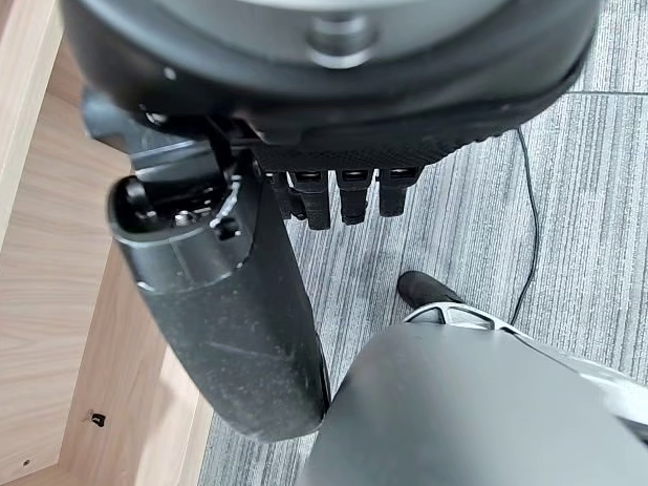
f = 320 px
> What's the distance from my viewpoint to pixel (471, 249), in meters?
0.589 meters or so.
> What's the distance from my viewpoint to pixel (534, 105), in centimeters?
It's 6.2 centimeters away.
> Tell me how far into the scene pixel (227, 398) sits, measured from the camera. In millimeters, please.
Its depth is about 83 millimeters.
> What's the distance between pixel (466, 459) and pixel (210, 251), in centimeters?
Around 7.6 centimeters, point to point.
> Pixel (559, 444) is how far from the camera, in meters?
Close to 0.083 meters.
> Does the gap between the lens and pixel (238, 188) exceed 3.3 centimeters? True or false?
true
